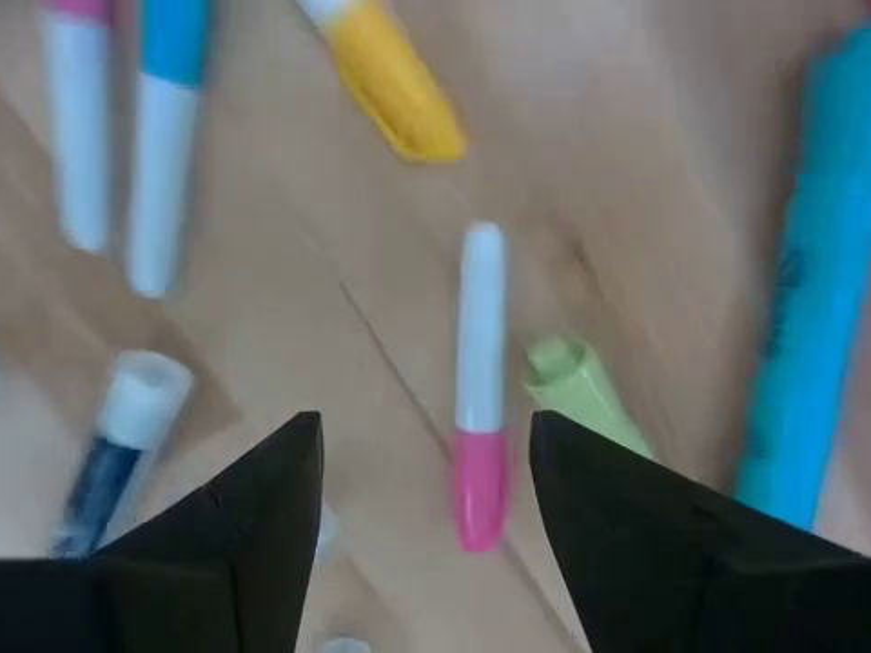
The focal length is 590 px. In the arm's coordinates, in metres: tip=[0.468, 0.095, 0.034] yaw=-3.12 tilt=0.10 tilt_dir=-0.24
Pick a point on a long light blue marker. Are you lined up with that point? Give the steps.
Long light blue marker: at (813, 298)
Spot straight below the gripper: (429, 347)
Offset right in the image ≈ 0.083 m
Offset up in the image ≈ 0.017 m
Image right, in the arm's axes = (cos(yaw), sin(yaw)) = (cos(-3.12), sin(-3.12)) = (-1.000, -0.022)
Image up, in the arm's axes = (-sin(yaw), cos(yaw)) = (0.022, -1.000)
Move = offset right × image right + offset up × image up = 0.083 × (-1.000, -0.022) + 0.017 × (0.022, -1.000) = (-0.083, -0.019) m
New position = tip + move = (0.468, 0.095) + (-0.083, -0.019) = (0.385, 0.076) m
Length of the move = √((-0.083)² + (-0.019)²) = 0.085 m
Lined up (within 0.02 m)? 0.085 ≥ 0.02, so no
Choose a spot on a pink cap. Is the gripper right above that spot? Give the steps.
Pink cap: at (479, 490)
Spot straight below the gripper: (429, 347)
Offset right in the image ≈ 0.014 m
Offset up in the image ≈ -0.036 m
Image right, in the arm's axes = (cos(yaw), sin(yaw)) = (cos(-3.12), sin(-3.12)) = (-1.000, -0.022)
Image up, in the arm's axes = (-sin(yaw), cos(yaw)) = (0.022, -1.000)
Move = offset right × image right + offset up × image up = 0.014 × (-1.000, -0.022) + (-0.036) × (0.022, -1.000) = (-0.015, 0.036) m
New position = tip + move = (0.468, 0.095) + (-0.015, 0.036) = (0.453, 0.131) m
Length of the move = √((-0.015)² + 0.036²) = 0.039 m
Lined up (within 0.02 m)? 0.039 ≥ 0.02, so no
